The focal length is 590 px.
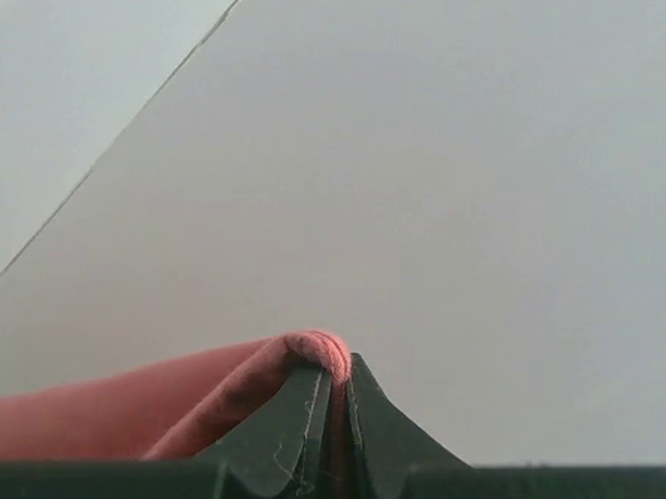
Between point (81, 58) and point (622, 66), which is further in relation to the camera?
point (622, 66)

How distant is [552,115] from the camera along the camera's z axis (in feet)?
1.273

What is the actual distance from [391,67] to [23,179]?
0.253 m

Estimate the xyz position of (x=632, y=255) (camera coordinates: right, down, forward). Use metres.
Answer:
(0.203, 0.004, 0.392)

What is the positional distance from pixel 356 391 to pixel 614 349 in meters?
0.358

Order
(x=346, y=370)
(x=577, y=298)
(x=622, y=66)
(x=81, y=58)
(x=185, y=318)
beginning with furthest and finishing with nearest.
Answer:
(x=185, y=318)
(x=577, y=298)
(x=622, y=66)
(x=81, y=58)
(x=346, y=370)

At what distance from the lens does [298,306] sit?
0.454 meters

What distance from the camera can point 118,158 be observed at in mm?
449

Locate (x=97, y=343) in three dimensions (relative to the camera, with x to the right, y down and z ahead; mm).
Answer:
(-203, 81, 500)

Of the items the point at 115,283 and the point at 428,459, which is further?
the point at 115,283

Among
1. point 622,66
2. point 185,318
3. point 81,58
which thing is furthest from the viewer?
point 185,318

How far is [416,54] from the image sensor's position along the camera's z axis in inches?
15.62

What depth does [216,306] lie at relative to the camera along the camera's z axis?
468 millimetres

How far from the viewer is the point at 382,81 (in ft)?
1.326

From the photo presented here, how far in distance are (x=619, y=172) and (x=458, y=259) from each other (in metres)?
0.120

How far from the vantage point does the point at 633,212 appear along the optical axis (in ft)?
1.272

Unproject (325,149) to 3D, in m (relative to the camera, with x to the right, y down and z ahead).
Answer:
(-0.005, -0.070, 0.422)

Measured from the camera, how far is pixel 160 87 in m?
0.430

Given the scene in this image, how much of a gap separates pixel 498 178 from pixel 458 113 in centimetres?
5.1

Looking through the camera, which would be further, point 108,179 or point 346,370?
point 108,179

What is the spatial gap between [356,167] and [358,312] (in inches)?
4.24

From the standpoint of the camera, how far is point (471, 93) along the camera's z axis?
1.297 feet

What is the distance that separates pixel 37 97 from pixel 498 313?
1.054 feet
